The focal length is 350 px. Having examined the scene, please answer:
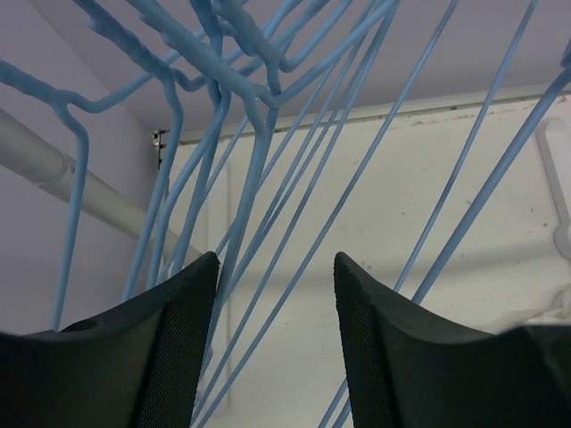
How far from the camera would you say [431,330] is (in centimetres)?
7.5

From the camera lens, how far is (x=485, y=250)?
1.634 ft

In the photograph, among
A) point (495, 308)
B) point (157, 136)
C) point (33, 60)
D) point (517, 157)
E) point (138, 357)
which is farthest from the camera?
point (157, 136)

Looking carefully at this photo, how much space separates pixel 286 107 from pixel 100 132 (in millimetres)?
287

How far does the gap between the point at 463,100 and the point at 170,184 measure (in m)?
0.51

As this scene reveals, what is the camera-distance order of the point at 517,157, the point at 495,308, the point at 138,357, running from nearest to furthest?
the point at 138,357, the point at 495,308, the point at 517,157

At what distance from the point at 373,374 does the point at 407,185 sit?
483mm

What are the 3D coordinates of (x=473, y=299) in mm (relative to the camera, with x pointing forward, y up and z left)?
(480, -115, -254)

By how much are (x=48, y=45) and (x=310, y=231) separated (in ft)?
1.34

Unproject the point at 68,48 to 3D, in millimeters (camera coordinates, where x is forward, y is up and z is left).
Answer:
(441, 216, 286)

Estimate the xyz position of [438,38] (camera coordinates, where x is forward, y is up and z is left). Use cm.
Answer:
(46.5, 24.1, -19.9)

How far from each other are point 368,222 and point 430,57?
256mm

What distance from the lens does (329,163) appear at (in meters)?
0.56

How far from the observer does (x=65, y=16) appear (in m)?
0.40

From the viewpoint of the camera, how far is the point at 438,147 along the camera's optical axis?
552 millimetres

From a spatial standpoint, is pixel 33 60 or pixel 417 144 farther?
pixel 417 144

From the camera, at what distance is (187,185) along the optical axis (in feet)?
1.90

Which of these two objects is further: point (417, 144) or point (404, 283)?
point (417, 144)

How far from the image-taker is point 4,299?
31.8 centimetres

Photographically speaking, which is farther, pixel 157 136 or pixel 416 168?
pixel 157 136

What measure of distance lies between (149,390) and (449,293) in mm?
485

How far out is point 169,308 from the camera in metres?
0.09

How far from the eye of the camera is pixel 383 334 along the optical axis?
0.274 ft
